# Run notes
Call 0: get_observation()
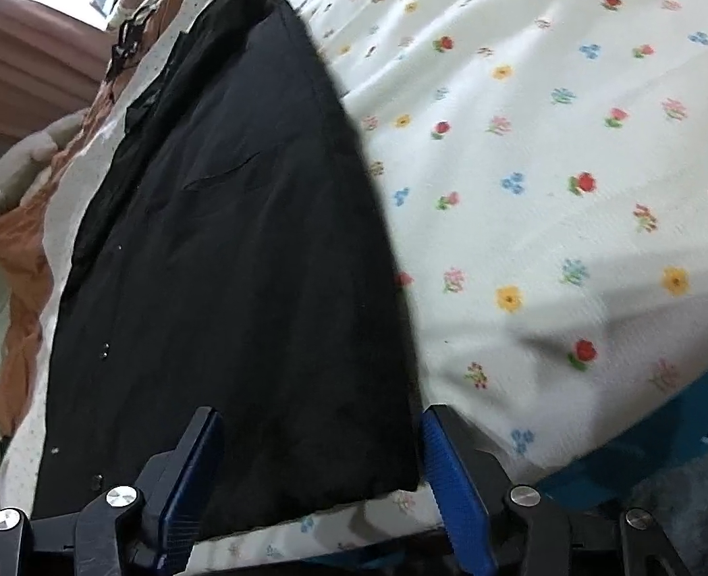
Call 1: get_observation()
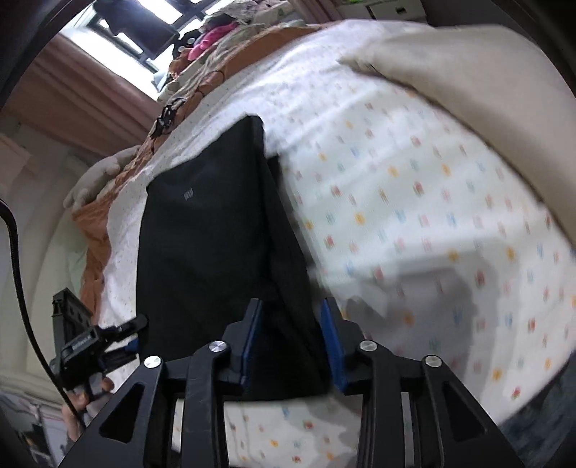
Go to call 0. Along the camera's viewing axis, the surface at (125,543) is 2.3 inches out.
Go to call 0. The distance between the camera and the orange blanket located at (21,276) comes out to 36.1 inches.
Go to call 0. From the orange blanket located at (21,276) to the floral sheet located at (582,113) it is 51.8 inches.
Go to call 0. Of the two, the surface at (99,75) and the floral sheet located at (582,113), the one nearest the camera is the floral sheet located at (582,113).
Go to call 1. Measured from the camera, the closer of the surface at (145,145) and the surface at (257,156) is the surface at (257,156).
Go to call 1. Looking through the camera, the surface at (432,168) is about 5.1 inches away.
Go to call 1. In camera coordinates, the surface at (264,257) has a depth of 6.5 inches.
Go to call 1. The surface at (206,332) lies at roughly 6.5 inches from the camera.
